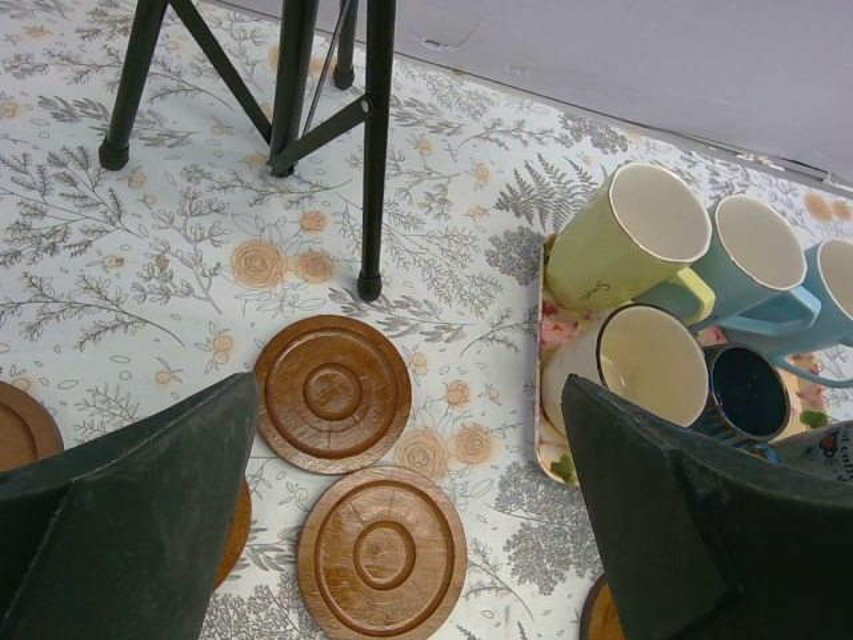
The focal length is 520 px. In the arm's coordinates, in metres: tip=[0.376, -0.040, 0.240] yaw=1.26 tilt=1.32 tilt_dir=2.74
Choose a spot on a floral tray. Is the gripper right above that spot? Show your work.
Floral tray: pixel (561, 323)
Going straight down, the gripper lands at: (309, 485)
Offset right in the picture ≈ 0.195 m
Offset up in the picture ≈ 0.137 m
Picture right, in the arm's axes = (cos(yaw), sin(yaw)) = (cos(1.26), sin(1.26)) = (0.306, 0.952)
Picture up, in the arm's axes = (-sin(yaw), cos(yaw)) = (-0.952, 0.306)
Move = offset right × picture right + offset up × picture up = 0.195 × (0.306, 0.952) + 0.137 × (-0.952, 0.306) = (-0.071, 0.228) m
Goal = tip + move = (0.376, -0.040) + (-0.071, 0.228) = (0.305, 0.188) m
Length of the move = √((-0.071)² + 0.228²) = 0.239 m
Lined up (within 0.02 m)? 0.239 ≥ 0.02, so no
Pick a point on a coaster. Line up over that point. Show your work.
Coaster: pixel (383, 556)
Going straight down, the gripper lands at: (309, 485)
Offset right in the picture ≈ 0.049 m
Offset up in the picture ≈ -0.042 m
Picture right, in the arm's axes = (cos(yaw), sin(yaw)) = (cos(1.26), sin(1.26)) = (0.306, 0.952)
Picture up, in the arm's axes = (-sin(yaw), cos(yaw)) = (-0.952, 0.306)
Move = offset right × picture right + offset up × picture up = 0.049 × (0.306, 0.952) + (-0.042) × (-0.952, 0.306) = (0.055, 0.034) m
Goal = tip + move = (0.376, -0.040) + (0.055, 0.034) = (0.431, -0.006) m
Length of the move = √(0.055² + 0.034²) = 0.065 m
Lined up before the move (within 0.02 m)? 0.065 ≥ 0.02, so no
